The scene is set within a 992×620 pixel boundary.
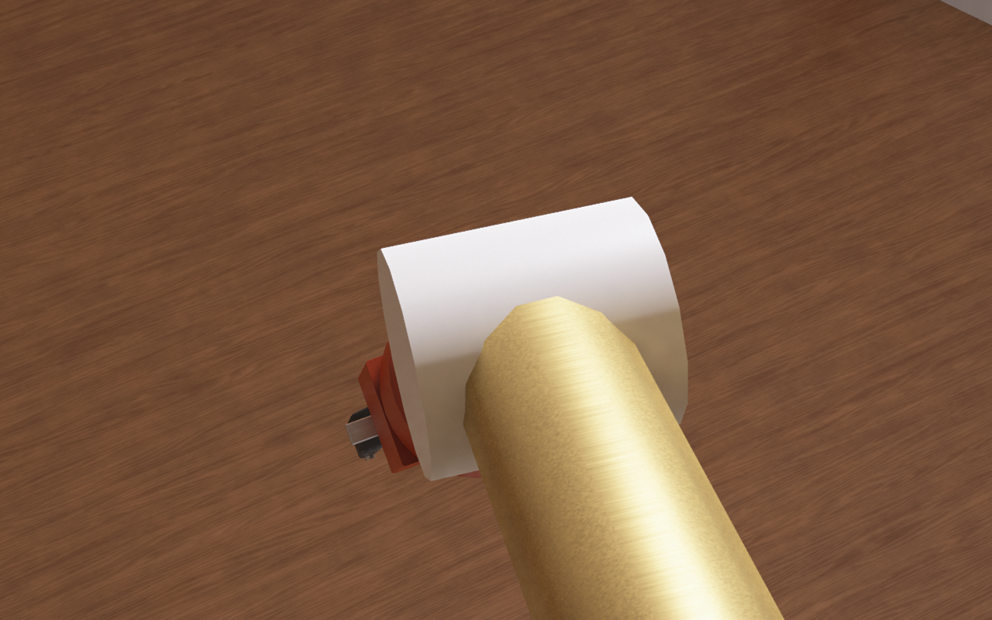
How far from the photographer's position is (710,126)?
245.1cm

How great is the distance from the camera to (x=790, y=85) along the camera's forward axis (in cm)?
250.3

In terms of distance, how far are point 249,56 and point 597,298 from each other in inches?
85.80

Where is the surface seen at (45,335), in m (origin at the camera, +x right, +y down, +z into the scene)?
(-0.599, 0.034, 2.223)

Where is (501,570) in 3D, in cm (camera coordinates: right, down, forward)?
(0.6, 30.9, 198.0)

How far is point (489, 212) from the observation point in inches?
92.51

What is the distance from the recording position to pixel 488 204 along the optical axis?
2.36 m

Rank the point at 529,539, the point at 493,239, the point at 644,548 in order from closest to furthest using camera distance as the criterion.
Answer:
the point at 644,548 < the point at 529,539 < the point at 493,239

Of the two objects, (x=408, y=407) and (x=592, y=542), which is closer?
(x=592, y=542)

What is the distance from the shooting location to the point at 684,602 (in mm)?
355

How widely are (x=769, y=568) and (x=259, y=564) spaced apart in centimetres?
60.6

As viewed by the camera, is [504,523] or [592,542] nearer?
[592,542]

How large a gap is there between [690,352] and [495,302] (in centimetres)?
174.4

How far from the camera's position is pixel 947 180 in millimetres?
2372

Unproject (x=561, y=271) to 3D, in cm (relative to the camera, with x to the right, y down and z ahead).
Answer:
(1.8, -1.1, 46.5)

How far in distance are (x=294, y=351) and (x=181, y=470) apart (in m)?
0.23

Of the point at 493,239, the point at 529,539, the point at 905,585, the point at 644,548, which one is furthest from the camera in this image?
the point at 905,585

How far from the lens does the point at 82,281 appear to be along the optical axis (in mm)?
2283

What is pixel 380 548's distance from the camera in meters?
2.00

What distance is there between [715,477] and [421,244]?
1.62m

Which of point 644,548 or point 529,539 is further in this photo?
point 529,539

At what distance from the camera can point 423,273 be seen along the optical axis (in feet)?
1.52

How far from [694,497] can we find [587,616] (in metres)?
0.04
